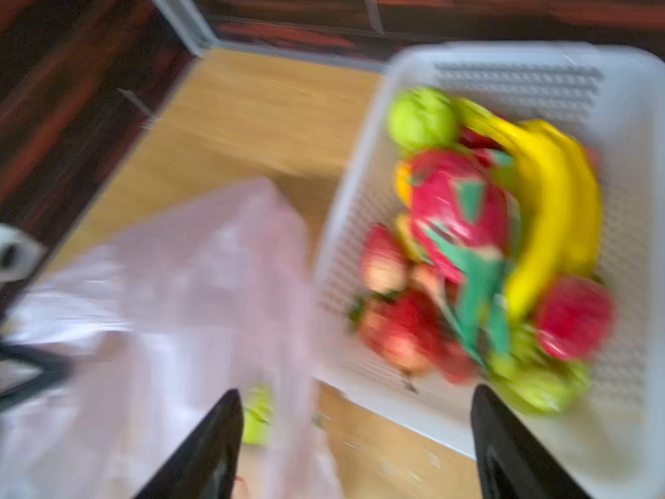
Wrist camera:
> After the green fruit seen at (x=424, y=120) and the red fruit seen at (x=577, y=309) trade places, the green fruit seen at (x=424, y=120) ends up on which side of where it started in the image, right or left? Format: JSON
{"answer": "right"}
> Imagine a barrier running down the left edge of the frame. Which would be nearer to it sideways, the red fruit seen at (x=577, y=309) or the green fruit seen at (x=424, y=120)? Format: JSON
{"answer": "the green fruit"}
> Using screen coordinates where y increases downward, is the dy needed to move a cursor from the green fruit seen at (x=424, y=120) to the red fruit seen at (x=577, y=309) negative or positive? Format: JSON
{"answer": "positive"}
